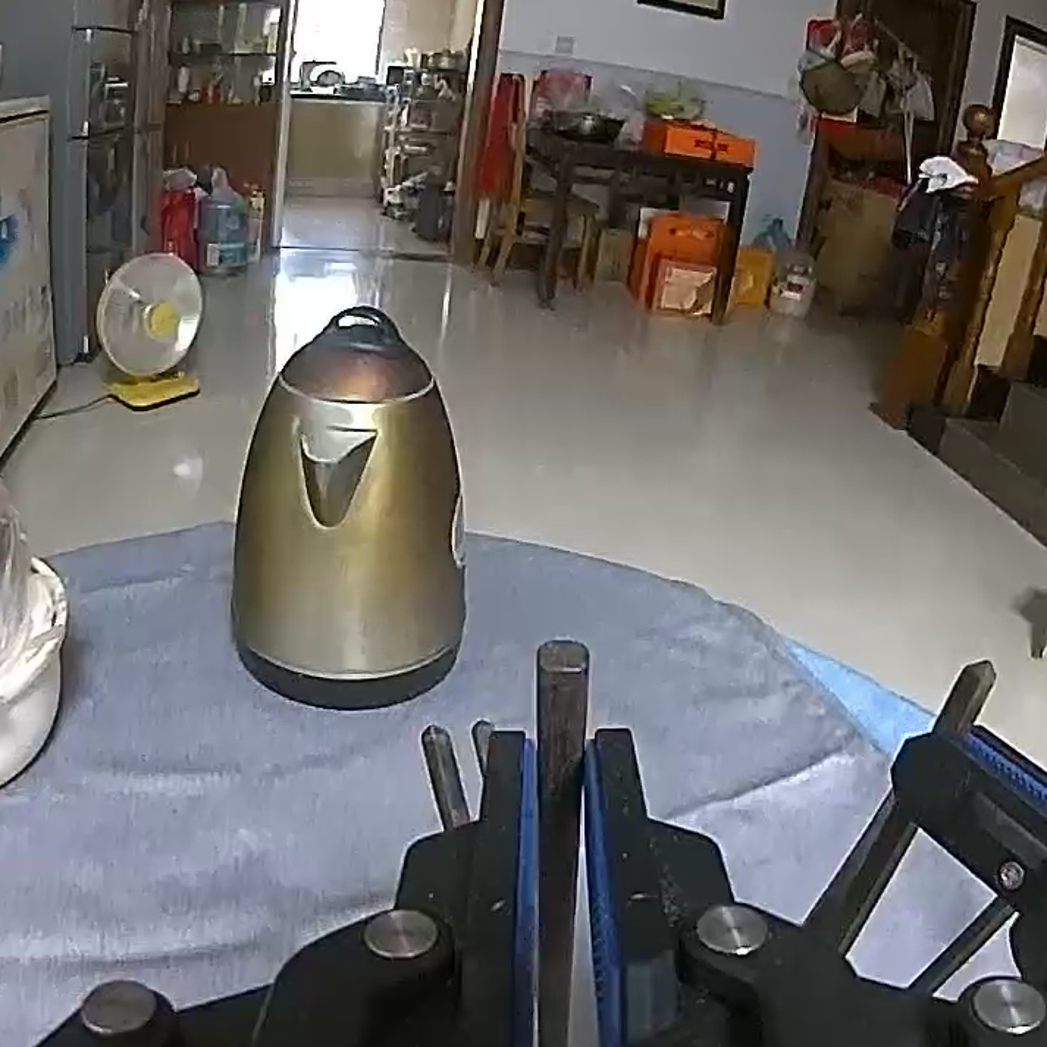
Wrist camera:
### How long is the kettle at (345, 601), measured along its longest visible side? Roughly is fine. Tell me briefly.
24 cm or so.

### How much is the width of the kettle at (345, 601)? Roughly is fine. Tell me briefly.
Probably around 14 cm.

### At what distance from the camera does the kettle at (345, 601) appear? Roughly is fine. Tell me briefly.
That's 53 cm.

